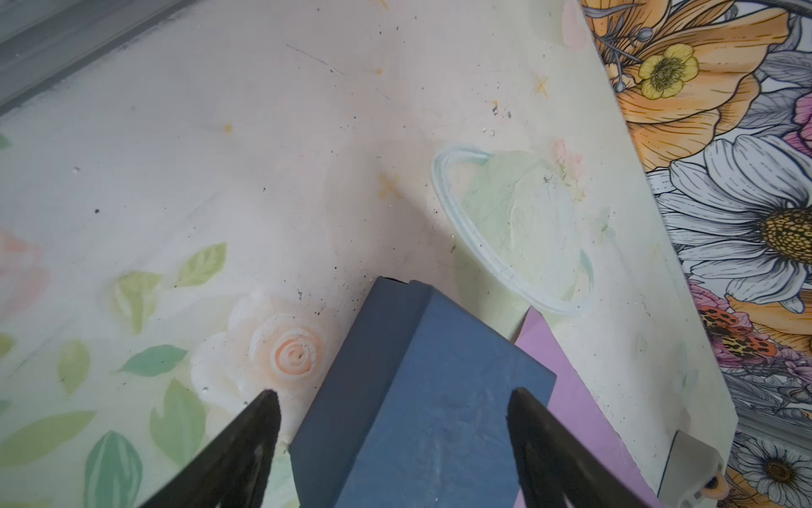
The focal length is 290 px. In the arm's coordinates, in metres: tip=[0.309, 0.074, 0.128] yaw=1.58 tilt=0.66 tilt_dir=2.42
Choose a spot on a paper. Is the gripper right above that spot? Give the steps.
Paper: pixel (566, 404)
Going straight down, the gripper lands at: (314, 324)
Offset right in the picture ≈ 0.298 m
Offset up in the picture ≈ -0.128 m
Picture right, in the arm's axes = (cos(yaw), sin(yaw)) = (cos(1.58), sin(1.58)) = (-0.009, 1.000)
Picture up, in the arm's axes = (-sin(yaw), cos(yaw)) = (-1.000, -0.009)
Move = offset right × picture right + offset up × picture up = 0.298 × (-0.009, 1.000) + (-0.128) × (-1.000, -0.009) = (0.125, 0.299) m
Target = tip + move = (0.309, 0.074) + (0.125, 0.299) = (0.434, 0.373) m
Distance to move = √(0.125² + 0.299²) = 0.324 m
Lined up (within 0.02 m)? 0.324 ≥ 0.02, so no
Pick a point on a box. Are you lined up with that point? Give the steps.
Box: pixel (431, 396)
Going straight down, the gripper lands at: (314, 324)
Offset right in the picture ≈ 0.047 m
Offset up in the picture ≈ -0.025 m
Picture right, in the arm's axes = (cos(yaw), sin(yaw)) = (cos(1.58), sin(1.58)) = (-0.009, 1.000)
Picture up, in the arm's axes = (-sin(yaw), cos(yaw)) = (-1.000, -0.009)
Move = offset right × picture right + offset up × picture up = 0.047 × (-0.009, 1.000) + (-0.025) × (-1.000, -0.009) = (0.025, 0.047) m
Target = tip + move = (0.309, 0.074) + (0.025, 0.047) = (0.334, 0.121) m
Distance to move = √(0.025² + 0.047²) = 0.053 m
Lined up (within 0.02 m)? 0.053 ≥ 0.02, so no
